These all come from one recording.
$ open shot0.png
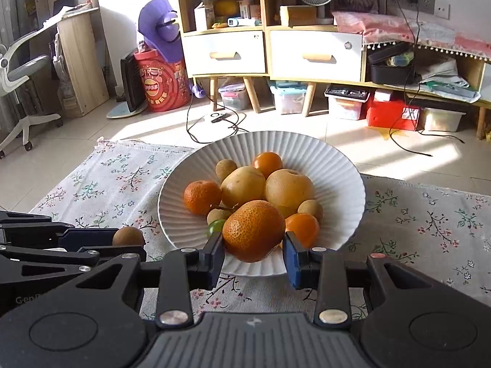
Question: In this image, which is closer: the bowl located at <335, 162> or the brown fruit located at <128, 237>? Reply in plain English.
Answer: The brown fruit is nearer the lens.

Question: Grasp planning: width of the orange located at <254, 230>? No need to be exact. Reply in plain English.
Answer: 3 cm

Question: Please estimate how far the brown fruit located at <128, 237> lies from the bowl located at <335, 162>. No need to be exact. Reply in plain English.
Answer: It's about 22 cm.

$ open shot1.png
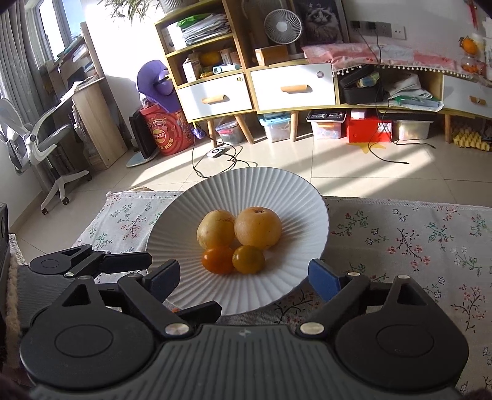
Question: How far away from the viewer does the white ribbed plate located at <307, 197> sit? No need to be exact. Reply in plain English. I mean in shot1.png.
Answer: About 25 cm.

